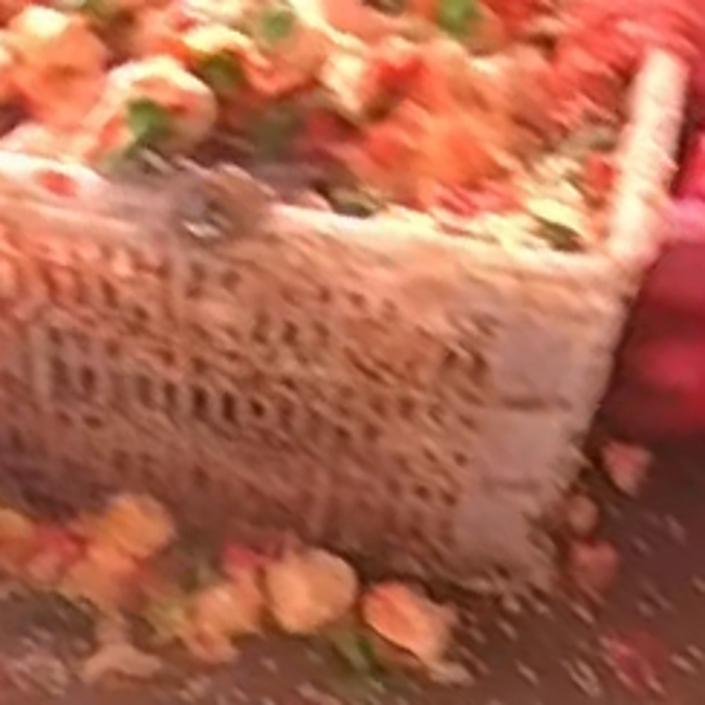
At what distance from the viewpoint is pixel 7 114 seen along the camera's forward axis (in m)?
1.011

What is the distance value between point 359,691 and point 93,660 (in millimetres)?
156

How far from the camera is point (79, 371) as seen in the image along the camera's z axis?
0.949 m

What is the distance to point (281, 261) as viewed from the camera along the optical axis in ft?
2.715

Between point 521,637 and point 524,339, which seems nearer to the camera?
point 524,339

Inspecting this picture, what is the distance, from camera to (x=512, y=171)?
955 mm

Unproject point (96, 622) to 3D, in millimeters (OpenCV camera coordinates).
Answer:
(-150, 159, 971)

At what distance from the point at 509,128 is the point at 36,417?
1.064 ft

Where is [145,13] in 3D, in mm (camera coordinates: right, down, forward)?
(-126, -205, 1030)

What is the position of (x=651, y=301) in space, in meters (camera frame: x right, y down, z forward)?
(0.186, -0.031, 1.069)

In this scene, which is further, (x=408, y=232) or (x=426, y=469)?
(x=426, y=469)

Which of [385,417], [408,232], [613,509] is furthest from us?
[613,509]

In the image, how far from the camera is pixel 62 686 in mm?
952

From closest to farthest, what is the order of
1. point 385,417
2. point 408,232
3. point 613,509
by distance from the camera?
1. point 408,232
2. point 385,417
3. point 613,509

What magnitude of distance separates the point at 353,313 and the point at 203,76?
0.172 m

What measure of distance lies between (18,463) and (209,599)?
159mm

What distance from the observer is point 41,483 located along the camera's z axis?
103.2cm

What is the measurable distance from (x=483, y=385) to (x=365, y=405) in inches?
2.86

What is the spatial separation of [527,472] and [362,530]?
0.123 m

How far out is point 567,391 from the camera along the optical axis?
2.896ft

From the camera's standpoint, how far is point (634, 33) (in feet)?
3.034

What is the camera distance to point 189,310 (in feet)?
2.870

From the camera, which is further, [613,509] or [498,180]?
[613,509]
